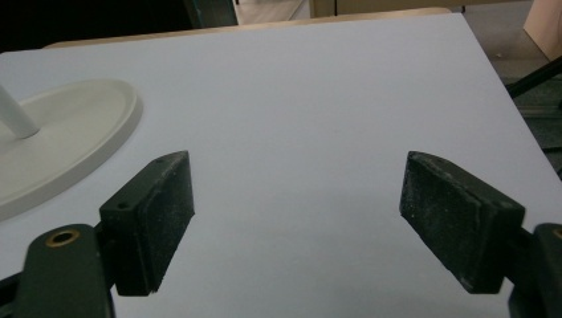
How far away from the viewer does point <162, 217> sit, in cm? 7.8 centimeters
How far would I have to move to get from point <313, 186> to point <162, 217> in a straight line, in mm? 115 millimeters
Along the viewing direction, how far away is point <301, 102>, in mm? 255 millimeters
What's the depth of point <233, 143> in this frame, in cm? 22.8 centimeters
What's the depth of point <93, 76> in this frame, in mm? 403 millimeters
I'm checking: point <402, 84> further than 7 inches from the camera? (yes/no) Yes
